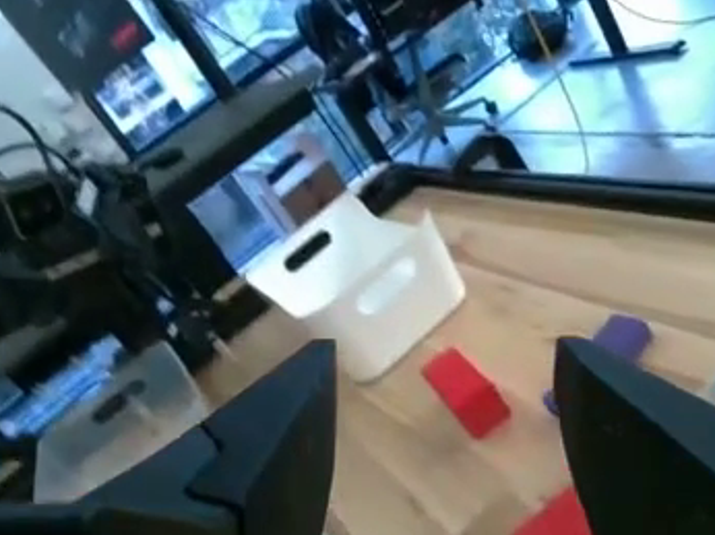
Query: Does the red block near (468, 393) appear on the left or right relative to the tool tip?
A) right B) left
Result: A
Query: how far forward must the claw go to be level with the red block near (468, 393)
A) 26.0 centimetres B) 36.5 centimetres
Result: A
